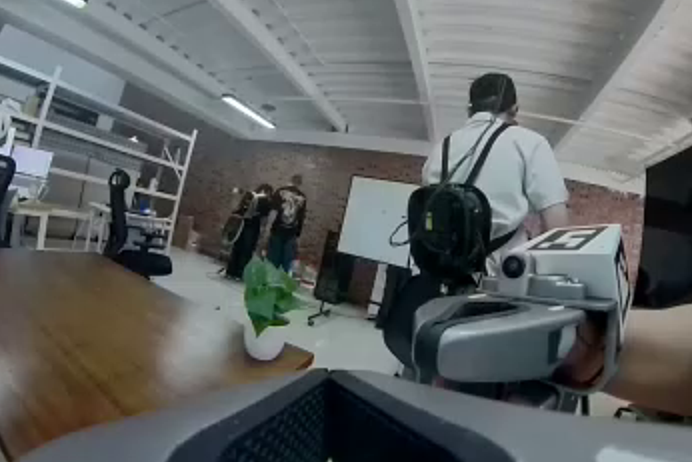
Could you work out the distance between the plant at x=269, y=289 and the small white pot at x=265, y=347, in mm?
144 millimetres
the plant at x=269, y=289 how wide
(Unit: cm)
10.2 centimetres
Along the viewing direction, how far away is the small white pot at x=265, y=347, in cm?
61.0 centimetres
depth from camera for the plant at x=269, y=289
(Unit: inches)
22.3 inches
